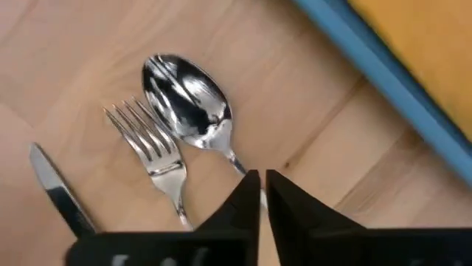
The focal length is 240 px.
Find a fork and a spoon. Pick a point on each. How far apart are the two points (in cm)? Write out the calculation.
Fork: at (151, 148), depth ≈ 16.4 cm
Spoon: at (187, 103), depth ≈ 14.9 cm
Difference in the image plane ≈ 4.0 cm
Depth difference = 16.4 - 14.9 = 1.5 cm
Straight-line distance = √(difference in the image plane² + depth difference²) = √(4.0² + 1.5²) = 4.3 cm
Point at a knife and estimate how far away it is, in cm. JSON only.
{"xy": [54, 193], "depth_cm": 16.5}
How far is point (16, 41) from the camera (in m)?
0.152
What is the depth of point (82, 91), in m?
0.158
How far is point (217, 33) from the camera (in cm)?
15.7
